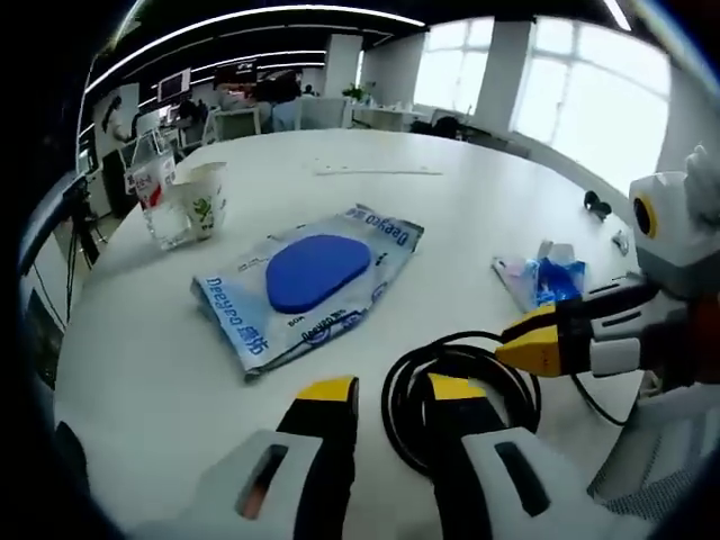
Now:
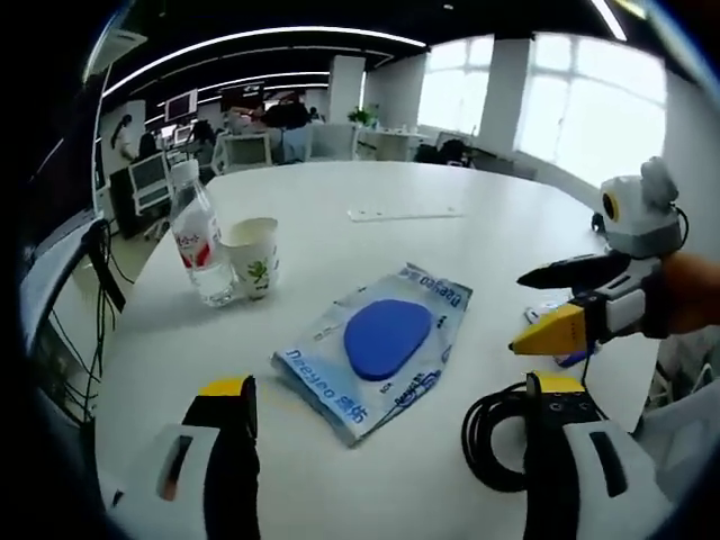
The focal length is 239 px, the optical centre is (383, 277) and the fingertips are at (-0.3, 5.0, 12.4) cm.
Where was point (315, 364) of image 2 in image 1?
[231, 292]
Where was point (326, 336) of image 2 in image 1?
[251, 267]
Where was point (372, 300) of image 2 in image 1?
[307, 235]
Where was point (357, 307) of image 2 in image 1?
[289, 241]
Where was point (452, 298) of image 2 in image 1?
[399, 236]
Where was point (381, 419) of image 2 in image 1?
[283, 353]
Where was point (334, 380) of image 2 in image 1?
[246, 309]
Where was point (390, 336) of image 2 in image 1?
[317, 270]
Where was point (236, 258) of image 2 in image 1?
[185, 198]
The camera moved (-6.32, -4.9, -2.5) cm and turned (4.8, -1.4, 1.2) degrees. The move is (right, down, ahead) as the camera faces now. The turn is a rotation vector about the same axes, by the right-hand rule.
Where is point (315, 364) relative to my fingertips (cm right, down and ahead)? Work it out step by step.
Match in image 1: (231, 292)
Lens distortion: too large to triangulate
Estimated depth ≈ 20.4 cm
Right of the camera ≈ -6.3 cm
Down from the camera ≈ 8.0 cm
Offset = (right, down, depth) − fingertips = (-6.3, 8.0, 20.4) − (-0.3, 5.0, 12.4) = (-6.0, 3.0, 8.0) cm
If I closed now, would that point be between the fingertips? no
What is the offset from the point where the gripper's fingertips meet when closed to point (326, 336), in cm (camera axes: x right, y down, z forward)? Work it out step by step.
Match in image 1: (251, 267)
Lens distortion: too large to triangulate
Estimated depth ≈ 22.9 cm
Right of the camera ≈ -5.6 cm
Down from the camera ≈ 5.9 cm
Offset = (right, down, depth) − fingertips = (-5.6, 5.9, 22.9) − (-0.3, 5.0, 12.4) = (-5.3, 0.9, 10.5) cm
If I closed now, would that point be between the fingertips? no
